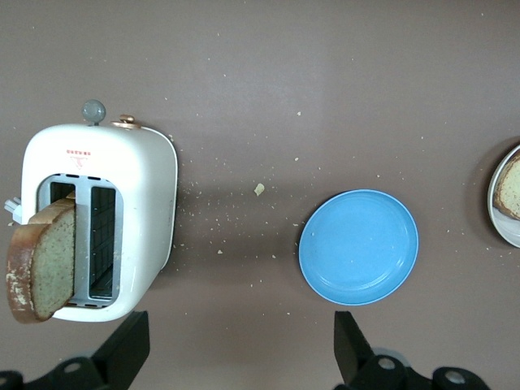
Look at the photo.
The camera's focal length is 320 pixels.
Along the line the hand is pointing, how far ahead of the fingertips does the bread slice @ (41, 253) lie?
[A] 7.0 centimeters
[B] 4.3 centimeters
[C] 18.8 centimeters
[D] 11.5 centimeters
[D] 11.5 centimeters

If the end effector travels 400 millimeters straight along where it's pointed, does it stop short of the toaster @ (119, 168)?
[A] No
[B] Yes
[A] No

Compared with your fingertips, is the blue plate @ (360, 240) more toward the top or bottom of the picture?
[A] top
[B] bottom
[A] top

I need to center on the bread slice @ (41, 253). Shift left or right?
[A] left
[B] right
[A] left

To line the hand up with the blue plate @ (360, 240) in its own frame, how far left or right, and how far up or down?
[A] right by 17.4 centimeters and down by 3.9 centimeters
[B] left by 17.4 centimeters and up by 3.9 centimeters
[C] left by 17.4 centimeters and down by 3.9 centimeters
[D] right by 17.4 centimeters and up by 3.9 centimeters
[A] right by 17.4 centimeters and down by 3.9 centimeters

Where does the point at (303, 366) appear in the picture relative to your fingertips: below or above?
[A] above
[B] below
[B] below

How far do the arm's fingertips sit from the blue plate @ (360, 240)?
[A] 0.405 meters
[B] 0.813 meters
[A] 0.405 meters

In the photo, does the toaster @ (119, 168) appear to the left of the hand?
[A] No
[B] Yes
[B] Yes

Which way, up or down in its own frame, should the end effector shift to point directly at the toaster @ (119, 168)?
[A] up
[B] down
[A] up

